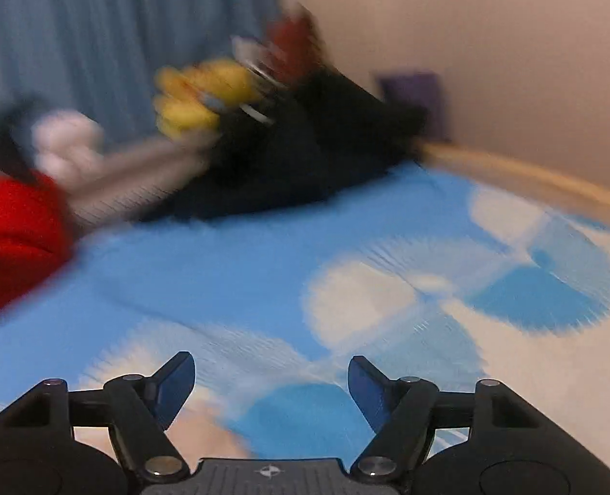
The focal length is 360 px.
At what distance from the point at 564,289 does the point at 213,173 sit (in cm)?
72.0

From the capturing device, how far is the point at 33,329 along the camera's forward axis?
43.8 cm

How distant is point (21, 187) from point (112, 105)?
42.18 inches

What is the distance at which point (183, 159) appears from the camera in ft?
3.434

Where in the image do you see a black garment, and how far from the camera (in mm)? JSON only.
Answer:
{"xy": [294, 160], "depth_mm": 699}

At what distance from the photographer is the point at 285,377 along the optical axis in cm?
28.0

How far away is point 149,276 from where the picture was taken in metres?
0.531

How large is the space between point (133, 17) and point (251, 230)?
5.243 ft

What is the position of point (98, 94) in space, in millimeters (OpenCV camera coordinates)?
(-967, -768, 1427)

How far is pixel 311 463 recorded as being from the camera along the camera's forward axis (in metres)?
0.055

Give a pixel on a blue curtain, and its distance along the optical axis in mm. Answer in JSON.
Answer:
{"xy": [105, 29], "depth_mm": 1368}

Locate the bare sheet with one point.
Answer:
(371,290)

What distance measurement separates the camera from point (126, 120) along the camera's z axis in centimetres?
150.5

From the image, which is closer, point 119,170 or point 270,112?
point 270,112

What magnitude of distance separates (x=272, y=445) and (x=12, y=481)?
0.212 metres

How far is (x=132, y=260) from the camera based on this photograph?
2.022ft

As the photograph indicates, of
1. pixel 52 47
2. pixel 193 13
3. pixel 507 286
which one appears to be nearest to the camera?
pixel 507 286

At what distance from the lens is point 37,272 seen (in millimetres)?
515

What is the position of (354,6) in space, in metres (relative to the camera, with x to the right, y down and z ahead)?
(0.206, -0.916, 1.138)
